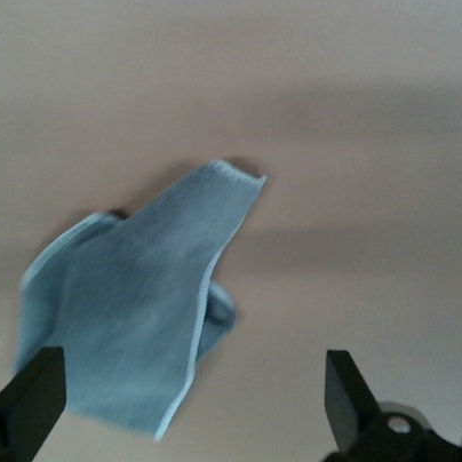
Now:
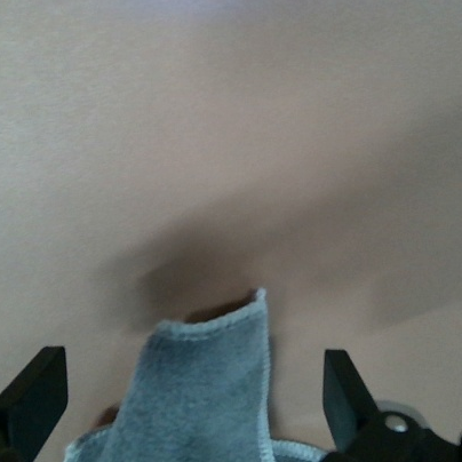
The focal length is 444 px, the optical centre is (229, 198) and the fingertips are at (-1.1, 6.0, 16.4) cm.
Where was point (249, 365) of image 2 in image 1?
[234, 215]
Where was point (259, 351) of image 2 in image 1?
[246, 209]
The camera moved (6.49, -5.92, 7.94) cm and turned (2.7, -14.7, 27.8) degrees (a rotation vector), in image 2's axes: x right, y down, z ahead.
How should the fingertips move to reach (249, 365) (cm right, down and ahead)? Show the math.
Same point in image 1: (234, 215)
Lens distortion: small
With the camera's turn undone = (234, 215) rotated by (-2.7, 14.7, -27.8) degrees = (359, 204)
Shift in y = 204 − 365 = -161 px
Pixels from centre = 204 − 198 = 6 px
Depth = (focal length × move down − pixels from centre × move ahead) ÷ shift = (444 × (-5.92) − 6 × 7.94) ÷ (-161) = (-2628.48 − 47.64) ÷ (-161) = -2676.12 ÷ (-161) = 16.6 cm
Right of the camera = (x − centre x) × depth ÷ focal length = (249 − 229) × 16.6 ÷ 444 = 0.7 cm
Down from the camera = (y − centre y) × depth ÷ focal length = (365 − 198) × 16.6 ÷ 444 = 6.2 cm
From the fingertips = (right, down, depth) − fingertips = (0.7, 6.2, 16.6) − (-1.1, 6.0, 16.4) = (1.8, 0.2, 0.2) cm
Is that point where the fingertips would close? yes
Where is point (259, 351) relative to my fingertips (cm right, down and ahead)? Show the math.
Same point in image 1: (246, 209)
Lens distortion: small
With the camera's turn undone = (246, 209) rotated by (-2.7, 14.7, -27.8) degrees = (368, 192)
Shift in y = 192 − 351 = -159 px
Pixels from centre = 192 − 198 = -6 px
Depth = (focal length × move down − pixels from centre × move ahead) ÷ shift = (444 × (-5.92) − (-6) × 7.94) ÷ (-159) = (-2628.48 − (-47.64)) ÷ (-159) = -2580.84 ÷ (-159) = 16.2 cm
Right of the camera = (x − centre x) × depth ÷ focal length = (259 − 229) × 16.2 ÷ 444 = 1.1 cm
Down from the camera = (y − centre y) × depth ÷ focal length = (351 − 198) × 16.2 ÷ 444 = 5.6 cm
From the fingertips = (right, down, depth) − fingertips = (1.1, 5.6, 16.2) − (-1.1, 6.0, 16.4) = (2.2, -0.4, -0.2) cm
Is that point where the fingertips would close? maybe
